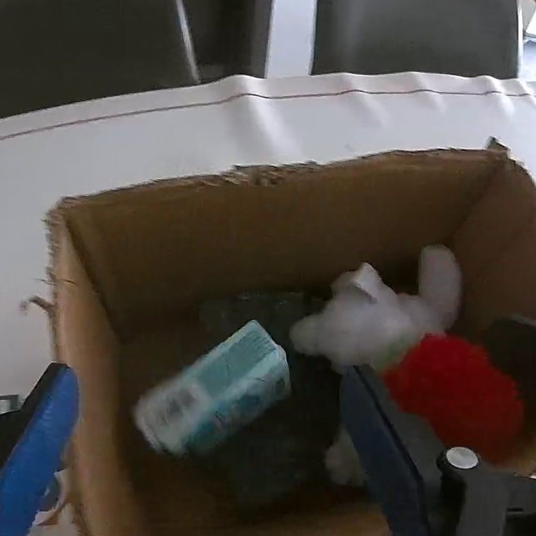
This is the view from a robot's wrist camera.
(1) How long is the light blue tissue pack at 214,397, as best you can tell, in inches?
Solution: About 3.0 inches, I think.
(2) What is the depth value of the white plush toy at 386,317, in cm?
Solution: That's 21.6 centimetres.
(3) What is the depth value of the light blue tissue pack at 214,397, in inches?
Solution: Depth: 7.4 inches.
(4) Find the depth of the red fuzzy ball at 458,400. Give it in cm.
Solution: 16.0 centimetres from the camera.
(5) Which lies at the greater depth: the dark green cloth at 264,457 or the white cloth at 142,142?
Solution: The white cloth, it's more distant.
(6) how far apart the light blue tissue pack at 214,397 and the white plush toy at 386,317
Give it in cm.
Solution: I'd say 9.9 centimetres.
